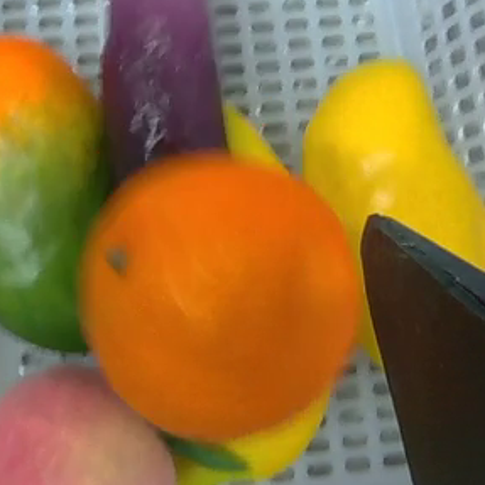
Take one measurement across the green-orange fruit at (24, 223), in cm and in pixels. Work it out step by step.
Real size ≈ 10.5 cm
Edges: (24, 38), (24, 338)
Size in the image = 338 − 38 = 300 px
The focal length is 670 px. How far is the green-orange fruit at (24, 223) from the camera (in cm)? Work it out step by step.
Depth = focal length × real size / size in the image = 670 × 10.5 / 300 = 23.4 cm
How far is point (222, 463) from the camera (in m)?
0.23
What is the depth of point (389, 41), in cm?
31.3
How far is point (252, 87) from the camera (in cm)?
30.4
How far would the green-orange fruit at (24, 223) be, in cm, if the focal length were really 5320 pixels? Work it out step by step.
Depth = focal length × real size / size in the image = 5320 × 10.5 / 300 = 186.2 cm
